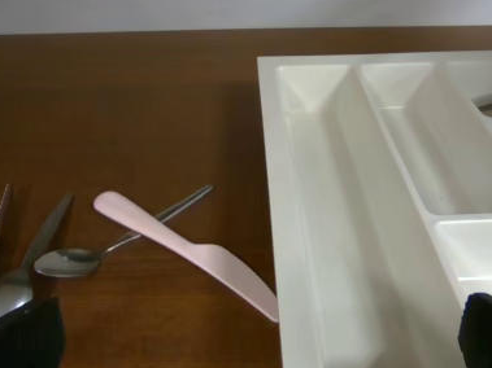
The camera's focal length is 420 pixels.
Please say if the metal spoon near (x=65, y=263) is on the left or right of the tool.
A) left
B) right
A)
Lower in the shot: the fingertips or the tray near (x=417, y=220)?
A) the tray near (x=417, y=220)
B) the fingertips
B)
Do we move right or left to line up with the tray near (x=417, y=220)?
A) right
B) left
A)
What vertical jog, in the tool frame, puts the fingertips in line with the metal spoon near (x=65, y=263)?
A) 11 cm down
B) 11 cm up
A)
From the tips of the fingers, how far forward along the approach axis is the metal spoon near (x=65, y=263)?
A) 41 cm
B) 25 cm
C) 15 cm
C)
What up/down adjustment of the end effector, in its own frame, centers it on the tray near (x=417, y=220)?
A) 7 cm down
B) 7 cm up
A)
